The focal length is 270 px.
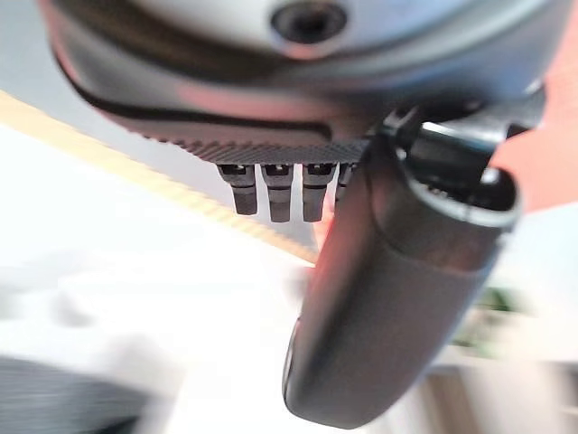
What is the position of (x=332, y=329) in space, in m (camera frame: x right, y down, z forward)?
(0.008, 0.027, 0.073)

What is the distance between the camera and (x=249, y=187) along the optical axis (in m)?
0.15

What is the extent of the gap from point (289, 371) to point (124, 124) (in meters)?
0.09

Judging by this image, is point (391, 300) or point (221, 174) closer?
point (391, 300)

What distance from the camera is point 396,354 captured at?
7.0cm

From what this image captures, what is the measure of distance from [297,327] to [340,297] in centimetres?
3.4

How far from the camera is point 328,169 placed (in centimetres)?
13.1

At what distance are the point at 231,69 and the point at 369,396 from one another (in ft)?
0.29

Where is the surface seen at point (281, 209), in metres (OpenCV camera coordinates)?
(-0.013, -0.011, 0.171)

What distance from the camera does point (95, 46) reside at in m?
0.04

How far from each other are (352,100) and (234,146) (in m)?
0.04

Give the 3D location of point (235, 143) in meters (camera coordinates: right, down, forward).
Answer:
(-0.017, -0.022, 0.071)

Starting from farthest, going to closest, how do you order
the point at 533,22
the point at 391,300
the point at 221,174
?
the point at 221,174
the point at 391,300
the point at 533,22

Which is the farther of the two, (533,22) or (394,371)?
(394,371)

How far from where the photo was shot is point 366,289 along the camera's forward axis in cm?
6.3

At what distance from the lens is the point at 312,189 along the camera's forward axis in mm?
146

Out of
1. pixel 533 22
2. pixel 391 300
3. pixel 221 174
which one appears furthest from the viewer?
pixel 221 174

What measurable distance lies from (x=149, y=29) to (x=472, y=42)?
5.1 centimetres

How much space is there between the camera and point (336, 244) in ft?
0.23

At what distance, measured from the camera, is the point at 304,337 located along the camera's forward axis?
3.31 inches

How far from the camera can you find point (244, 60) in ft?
0.15

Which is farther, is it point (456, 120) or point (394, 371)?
point (394, 371)

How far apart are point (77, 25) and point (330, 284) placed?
0.07 metres
